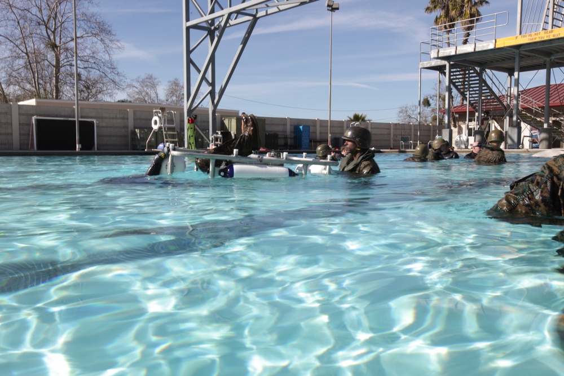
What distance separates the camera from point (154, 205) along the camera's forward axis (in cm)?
634

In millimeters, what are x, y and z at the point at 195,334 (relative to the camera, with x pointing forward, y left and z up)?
(2352, 420, -708)

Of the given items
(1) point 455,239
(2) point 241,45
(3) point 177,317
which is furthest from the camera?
(2) point 241,45

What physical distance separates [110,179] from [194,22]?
8241 mm

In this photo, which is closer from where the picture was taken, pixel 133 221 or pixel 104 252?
pixel 104 252

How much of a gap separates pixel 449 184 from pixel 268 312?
7.39 meters

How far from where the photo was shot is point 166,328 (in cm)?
241

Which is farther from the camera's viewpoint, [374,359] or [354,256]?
[354,256]

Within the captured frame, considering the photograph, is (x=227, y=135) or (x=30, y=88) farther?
(x=30, y=88)

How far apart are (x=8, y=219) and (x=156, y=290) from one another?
3205 mm

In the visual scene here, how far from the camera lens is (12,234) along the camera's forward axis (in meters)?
4.43

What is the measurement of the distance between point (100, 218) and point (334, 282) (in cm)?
324

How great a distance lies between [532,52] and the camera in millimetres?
23125

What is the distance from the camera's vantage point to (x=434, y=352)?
2.16m

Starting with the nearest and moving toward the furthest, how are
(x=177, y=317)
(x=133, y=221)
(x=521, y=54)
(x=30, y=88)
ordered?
1. (x=177, y=317)
2. (x=133, y=221)
3. (x=521, y=54)
4. (x=30, y=88)

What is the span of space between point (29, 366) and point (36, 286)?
1059 mm

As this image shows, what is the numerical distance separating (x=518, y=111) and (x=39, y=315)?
27191mm

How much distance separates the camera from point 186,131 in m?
16.4

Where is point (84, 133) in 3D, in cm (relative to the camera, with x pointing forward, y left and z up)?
(2503, 1021, 282)

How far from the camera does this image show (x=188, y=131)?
56.1ft

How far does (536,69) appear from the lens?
27281 mm

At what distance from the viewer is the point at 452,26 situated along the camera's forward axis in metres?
38.1

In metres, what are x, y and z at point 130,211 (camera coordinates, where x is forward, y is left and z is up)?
(5.87, 1.84, -0.28)
